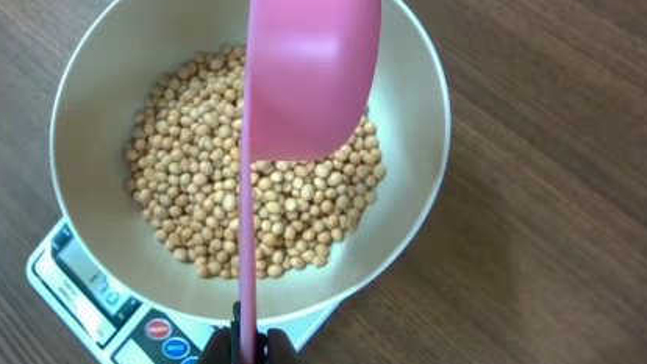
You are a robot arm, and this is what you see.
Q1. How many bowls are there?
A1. One.

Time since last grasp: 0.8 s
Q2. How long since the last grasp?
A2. 0.8 s.

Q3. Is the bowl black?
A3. No, it's white.

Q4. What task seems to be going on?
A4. Scooping and weighing beans.

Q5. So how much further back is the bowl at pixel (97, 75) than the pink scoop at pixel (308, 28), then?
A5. 111 millimetres

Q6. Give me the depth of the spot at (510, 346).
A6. 281 millimetres

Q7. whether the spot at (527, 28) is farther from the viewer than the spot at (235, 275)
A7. yes

